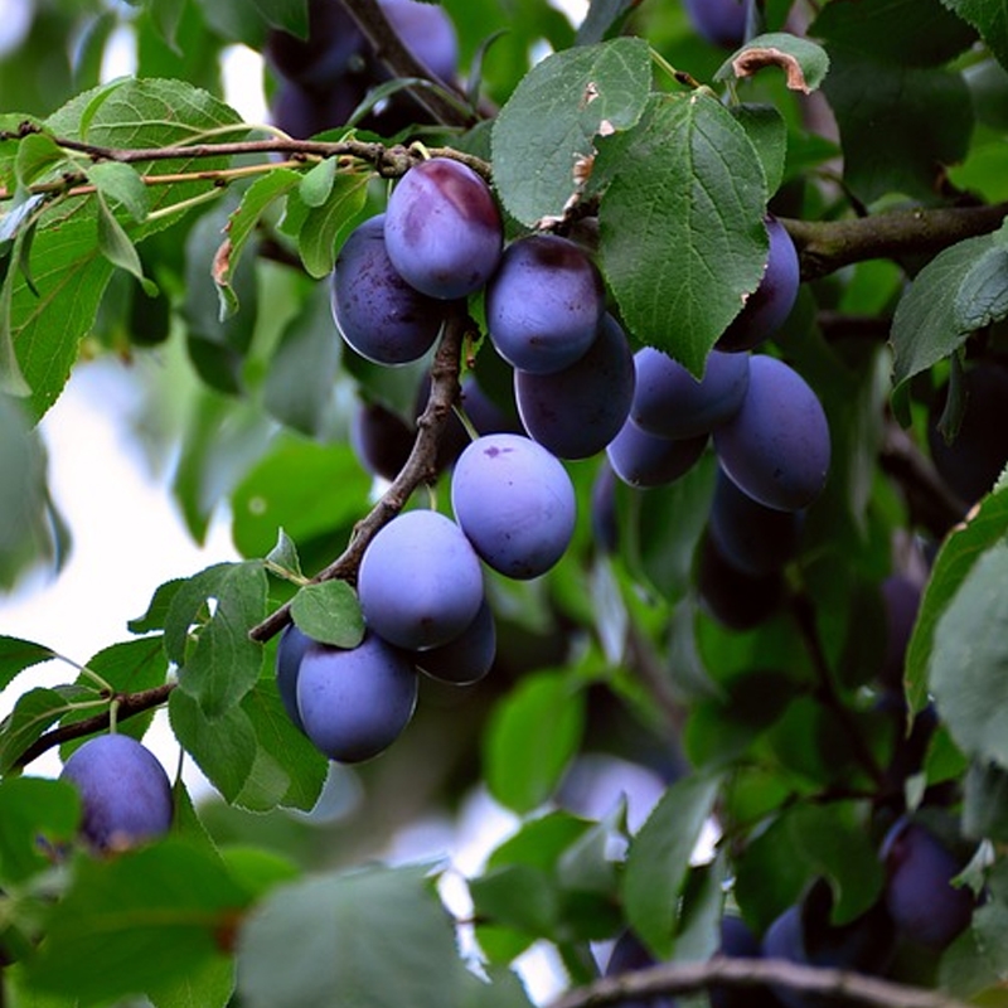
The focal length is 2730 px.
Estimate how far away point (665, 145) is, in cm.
70.5
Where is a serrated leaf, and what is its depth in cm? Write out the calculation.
Position in the image: (682, 224)
Opposite edges: (679, 360), (684, 96)
Apparent size = sqrt((684 - 679)^2 + (360 - 96)^2) = 264 px
True size: about 6.8 cm
Distance = focal length * true size / apparent size = 2730 * 6.8 / 264 = 70.3 cm
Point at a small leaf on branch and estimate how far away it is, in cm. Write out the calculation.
Position in the image: (781, 57)
Opposite edges: (727, 59), (828, 63)
Apparent size = sqrt((828 - 727)^2 + (63 - 59)^2) = 101 px
True size: about 2.7 cm
Distance = focal length * true size / apparent size = 2730 * 2.7 / 101 = 73.0 cm
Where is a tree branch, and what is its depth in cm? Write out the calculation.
Position in the image: (407, 474)
Opposite edges: (261, 643), (470, 320)
Apparent size = sqrt((470 - 261)^2 + (643 - 320)^2) = 385 px
True size: about 9.9 cm
Distance = focal length * true size / apparent size = 2730 * 9.9 / 385 = 70.2 cm
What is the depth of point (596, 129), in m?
0.703
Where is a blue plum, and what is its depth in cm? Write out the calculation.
Position in the image: (776, 439)
Opposite edges: (770, 357), (783, 509)
Apparent size = sqrt((783 - 770)^2 + (509 - 357)^2) = 153 px
True size: about 4.4 cm
Distance = focal length * true size / apparent size = 2730 * 4.4 / 153 = 78.5 cm
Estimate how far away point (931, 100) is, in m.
0.855
